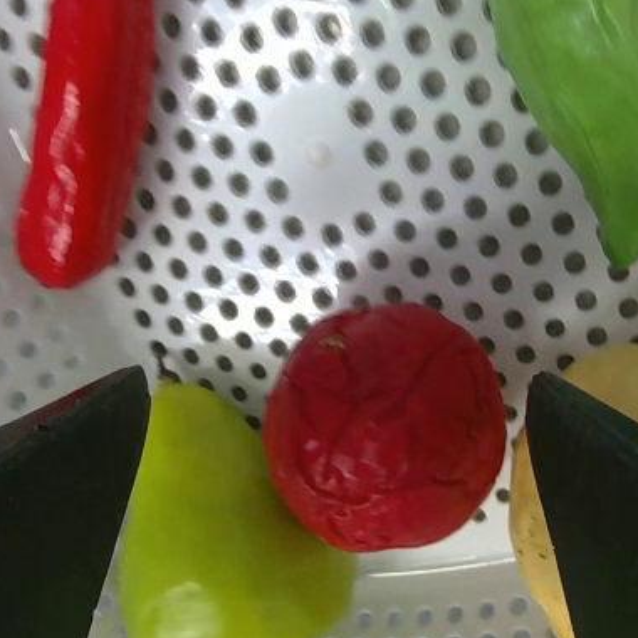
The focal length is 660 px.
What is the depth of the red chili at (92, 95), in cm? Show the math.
Physical size ≈ 2.9 cm
Edges: (37, 89), (150, 103)
Apparent size = √((150 − 37)² + (103 − 89)²) = 114 px
Depth = focal length × physical size / apparent size = 660 × 2.9 / 114 = 16.8 cm
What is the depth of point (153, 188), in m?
0.206
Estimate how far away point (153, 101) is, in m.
0.195
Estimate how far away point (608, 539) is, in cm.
9.9
